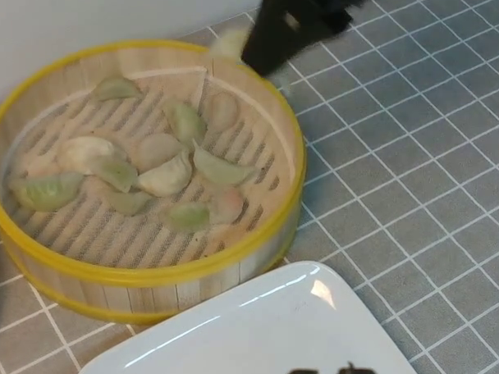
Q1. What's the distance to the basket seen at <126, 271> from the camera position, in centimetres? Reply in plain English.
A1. Maybe 52.9 cm.

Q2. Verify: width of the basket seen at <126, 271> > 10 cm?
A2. Yes.

